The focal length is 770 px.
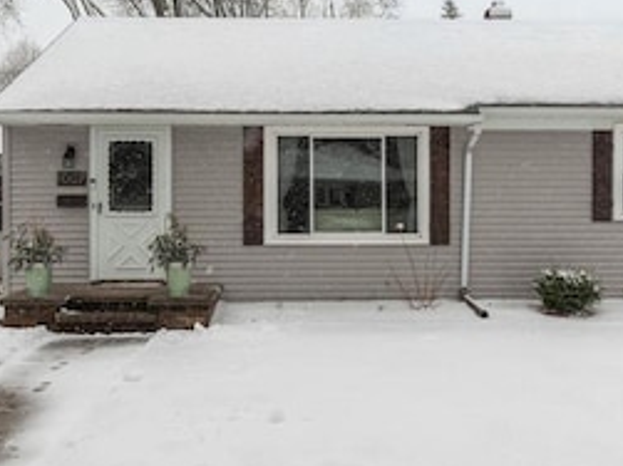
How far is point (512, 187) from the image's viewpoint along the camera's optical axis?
10.0 m

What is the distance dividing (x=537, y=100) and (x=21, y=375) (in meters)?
6.78

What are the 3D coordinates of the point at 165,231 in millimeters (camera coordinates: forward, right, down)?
(9747, -1852, -28)

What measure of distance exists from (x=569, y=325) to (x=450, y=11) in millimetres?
19549

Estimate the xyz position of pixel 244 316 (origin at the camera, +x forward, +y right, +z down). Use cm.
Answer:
(931, -81, 98)

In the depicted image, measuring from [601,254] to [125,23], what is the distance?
795 centimetres

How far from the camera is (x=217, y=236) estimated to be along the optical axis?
989 centimetres

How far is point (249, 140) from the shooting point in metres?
9.77

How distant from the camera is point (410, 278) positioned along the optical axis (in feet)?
33.1

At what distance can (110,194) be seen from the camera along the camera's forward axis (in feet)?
32.1

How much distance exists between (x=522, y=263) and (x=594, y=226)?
1044 millimetres

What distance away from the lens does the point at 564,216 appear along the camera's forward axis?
10.1 meters

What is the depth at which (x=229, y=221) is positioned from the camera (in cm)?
989

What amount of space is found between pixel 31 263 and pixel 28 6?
12467 mm

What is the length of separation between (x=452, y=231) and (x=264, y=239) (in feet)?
8.02

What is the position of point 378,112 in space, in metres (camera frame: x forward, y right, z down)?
(9.48, 0.82, -1.50)

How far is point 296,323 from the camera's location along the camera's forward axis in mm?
8894

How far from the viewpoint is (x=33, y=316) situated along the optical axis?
8.89 metres
